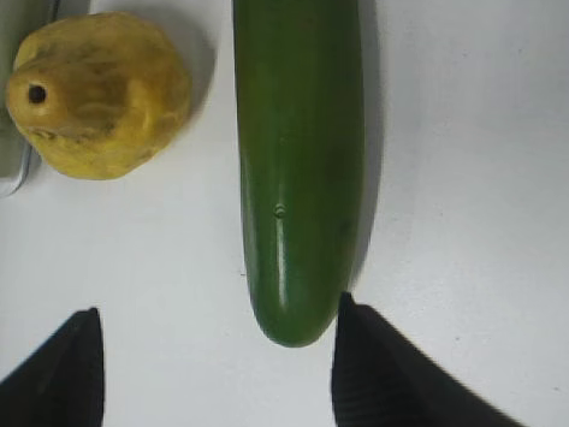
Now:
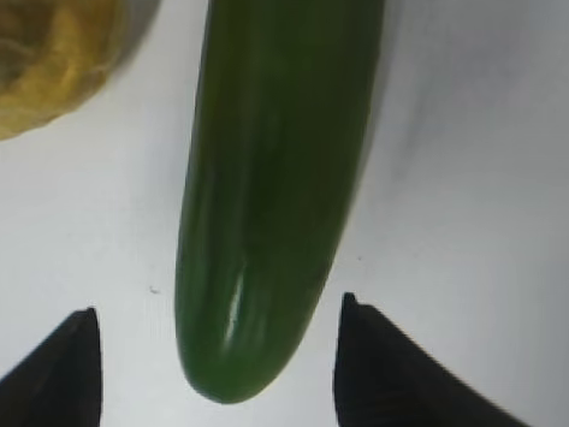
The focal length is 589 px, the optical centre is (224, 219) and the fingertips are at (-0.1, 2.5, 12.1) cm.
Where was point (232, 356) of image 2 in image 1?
[289, 307]
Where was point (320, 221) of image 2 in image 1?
[335, 188]
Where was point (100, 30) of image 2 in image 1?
[161, 88]
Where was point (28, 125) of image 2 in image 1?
[132, 161]
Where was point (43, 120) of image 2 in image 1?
[143, 157]
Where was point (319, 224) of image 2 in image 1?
[334, 190]
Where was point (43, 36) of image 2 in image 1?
[123, 98]
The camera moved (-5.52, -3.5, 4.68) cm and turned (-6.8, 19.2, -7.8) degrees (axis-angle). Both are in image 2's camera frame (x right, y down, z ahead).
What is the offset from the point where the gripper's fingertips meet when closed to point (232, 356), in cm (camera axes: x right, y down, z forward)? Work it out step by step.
Match in image 1: (289, 307)
Lens distortion: small
Without the rotation = (289, 307) rotated by (6.8, -19.2, 7.8) degrees = (82, 232)
Shift in x = 82 - 232 = -150 px
Pixels from centre = 82 - 224 = -142 px
Depth = (focal length · move right - pixels from centre · move ahead) / shift = (589 · (-5.52) - (-142) · 4.68) / (-150) = (-3251.28 - (-664.56)) / (-150) = -2586.72 / (-150) = 17.2 cm
Right of the camera = (x - centre x) · depth / focal length = (232 - 224) · 17.2 / 589 = 0.2 cm
Down from the camera = (y - centre y) · depth / focal length = (356 - 219) · 17.2 / 589 = 4.0 cm
Offset = (right, down, depth) - fingertips = (0.2, 4.0, 17.2) - (-0.1, 2.5, 12.1) = (0.3, 1.5, 5.1) cm
Between the fingers? no
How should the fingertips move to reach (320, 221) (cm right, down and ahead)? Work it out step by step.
Match in image 1: (335, 188)
Lens distortion: small
Without the rotation = (335, 188) rotated by (6.8, -19.2, 7.8) degrees = (144, 119)
Shift in x = 144 - 320 = -176 px
Pixels from centre = 144 - 224 = -80 px
Depth = (focal length · move right - pixels from centre · move ahead) / shift = (589 · (-5.52) - (-80) · 4.68) / (-176) = (-3251.28 - (-374.4)) / (-176) = -2876.88 / (-176) = 16.3 cm
Right of the camera = (x - centre x) · depth / focal length = (320 - 224) · 16.3 / 589 = 2.7 cm
Down from the camera = (y - centre y) · depth / focal length = (221 - 219) · 16.3 / 589 = 0.1 cm
Offset = (right, down, depth) - fingertips = (2.7, 0.1, 16.3) - (-0.1, 2.5, 12.1) = (2.8, -2.4, 4.2) cm
Between the fingers? no
